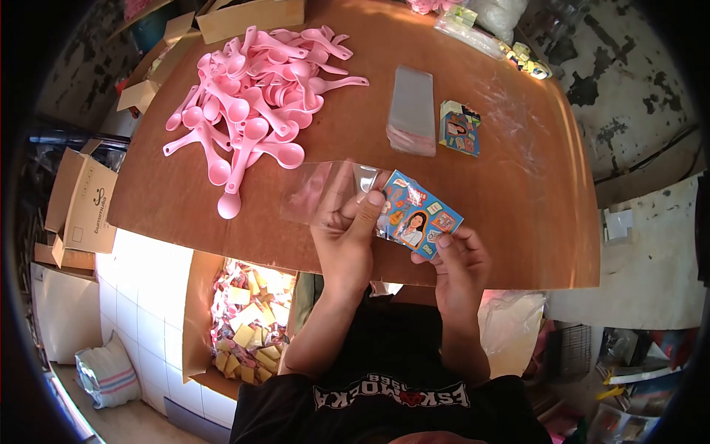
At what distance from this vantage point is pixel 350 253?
8.44 inches

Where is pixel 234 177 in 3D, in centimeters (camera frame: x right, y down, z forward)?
(-17.6, -6.9, 26.9)

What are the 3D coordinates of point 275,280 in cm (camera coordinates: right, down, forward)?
(-36.8, 21.7, 88.4)

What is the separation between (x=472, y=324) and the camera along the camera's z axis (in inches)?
9.76

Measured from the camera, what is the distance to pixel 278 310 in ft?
2.82

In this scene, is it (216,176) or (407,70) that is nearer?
(216,176)

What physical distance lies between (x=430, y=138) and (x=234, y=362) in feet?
3.62

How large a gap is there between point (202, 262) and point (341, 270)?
0.77 metres

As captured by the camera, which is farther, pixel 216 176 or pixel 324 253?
pixel 216 176

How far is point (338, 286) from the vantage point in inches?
8.85

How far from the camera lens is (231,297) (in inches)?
31.19

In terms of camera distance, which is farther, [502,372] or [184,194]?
[502,372]

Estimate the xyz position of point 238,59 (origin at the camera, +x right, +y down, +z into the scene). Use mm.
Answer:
(-191, -256, 236)

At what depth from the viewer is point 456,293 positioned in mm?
224

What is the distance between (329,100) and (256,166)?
0.516ft

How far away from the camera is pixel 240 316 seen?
80.0 cm

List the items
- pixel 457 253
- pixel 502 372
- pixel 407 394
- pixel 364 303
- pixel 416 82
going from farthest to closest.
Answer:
1. pixel 502 372
2. pixel 364 303
3. pixel 416 82
4. pixel 407 394
5. pixel 457 253

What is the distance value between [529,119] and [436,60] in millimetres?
267

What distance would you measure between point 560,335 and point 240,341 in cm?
151.1

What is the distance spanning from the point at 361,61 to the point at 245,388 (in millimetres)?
607

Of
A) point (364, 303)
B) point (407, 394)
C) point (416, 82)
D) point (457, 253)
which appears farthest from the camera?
point (364, 303)

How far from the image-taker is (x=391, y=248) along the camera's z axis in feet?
0.96

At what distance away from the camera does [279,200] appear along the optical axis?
0.941 ft
